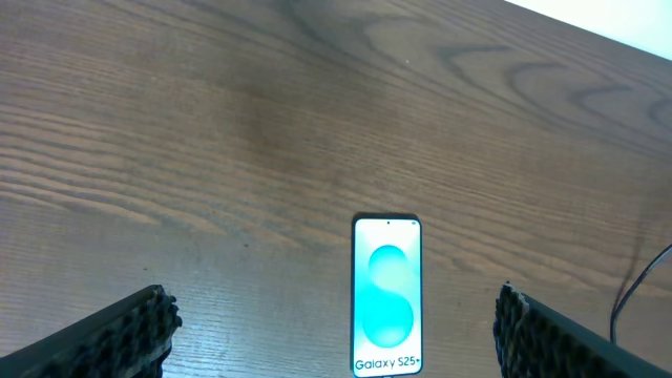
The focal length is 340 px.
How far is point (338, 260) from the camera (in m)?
0.347
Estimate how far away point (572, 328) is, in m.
0.072
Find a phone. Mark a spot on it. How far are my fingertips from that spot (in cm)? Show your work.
Where the fingertips would meet: at (335, 310), depth ≈ 9.5 cm
Phone: at (385, 305), depth ≈ 34.5 cm
Ahead = object depth - fingertip depth = 34.5 - 9.5 = 25.0 cm
Right of the fingertips ≈ 4.8 cm
Down from the fingertips ≈ 8.3 cm
Distance = √(ahead² + right² + down²) = √(25.0² + 4.8² + 8.3²) = 26.8 cm
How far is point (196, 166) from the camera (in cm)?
32.4
